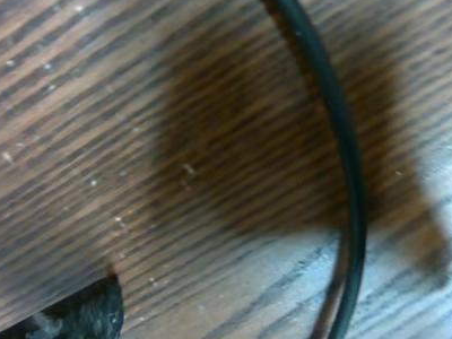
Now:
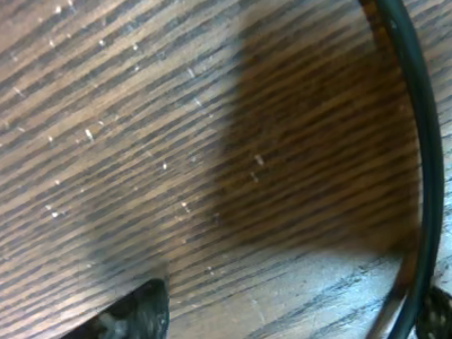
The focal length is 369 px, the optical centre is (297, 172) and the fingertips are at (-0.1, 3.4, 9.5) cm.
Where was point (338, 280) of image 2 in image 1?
[280, 277]
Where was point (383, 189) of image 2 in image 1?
[313, 186]
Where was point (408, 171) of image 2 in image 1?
[334, 167]
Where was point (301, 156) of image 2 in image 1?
[230, 161]
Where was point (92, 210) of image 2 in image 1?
[20, 235]
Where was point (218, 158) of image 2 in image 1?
[148, 170]
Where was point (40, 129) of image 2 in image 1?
out of view
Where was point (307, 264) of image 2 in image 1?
[249, 265]
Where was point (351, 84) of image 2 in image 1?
[270, 88]
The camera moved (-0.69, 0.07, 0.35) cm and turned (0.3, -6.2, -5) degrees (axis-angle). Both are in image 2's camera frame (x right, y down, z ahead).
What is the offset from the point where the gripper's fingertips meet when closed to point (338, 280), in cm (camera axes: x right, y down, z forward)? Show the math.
Match in image 1: (280, 277)
Lens distortion: small
Corrected for the turn = (280, 277) rotated by (-0.3, 6.2, 5) degrees = (311, 279)
Shift in x = 311 − 338 = -27 px
Pixels from centre = 311 − 297 = 14 px
Depth = (focal length × move right − pixels from centre × move ahead) ÷ shift = (369 × (-0.69) − 14 × 0.35) ÷ (-27) = (-254.61 − 4.9) ÷ (-27) = -259.51 ÷ (-27) = 9.6 cm
Right of the camera = (x − centre x) × depth ÷ focal length = (338 − 297) × 9.6 ÷ 369 = 1.1 cm
Down from the camera = (y − centre y) × depth ÷ focal length = (280 − 172) × 9.6 ÷ 369 = 2.8 cm
Offset = (right, down, depth) − fingertips = (1.1, 2.8, 9.6) − (-0.1, 3.4, 9.5) = (1.2, -0.6, 0.1) cm
Between the fingers? yes
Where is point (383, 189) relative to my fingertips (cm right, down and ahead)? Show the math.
Match in image 1: (313, 186)
Lens distortion: small
Corrected for the turn = (313, 186) rotated by (-0.3, 6.2, 5) degrees = (352, 191)
Shift in x = 352 − 383 = -31 px
Pixels from centre = 352 − 297 = 55 px
Depth = (focal length × move right − pixels from centre × move ahead) ÷ shift = (369 × (-0.69) − 55 × 0.35) ÷ (-31) = (-254.61 − 19.25) ÷ (-31) = -273.86 ÷ (-31) = 8.8 cm
Right of the camera = (x − centre x) × depth ÷ focal length = (383 − 297) × 8.8 ÷ 369 = 2.1 cm
Down from the camera = (y − centre y) × depth ÷ focal length = (189 − 172) × 8.8 ÷ 369 = 0.4 cm
Offset = (right, down, depth) − fingertips = (2.1, 0.4, 8.8) − (-0.1, 3.4, 9.5) = (2.2, -3.0, -0.7) cm
Between the fingers? no
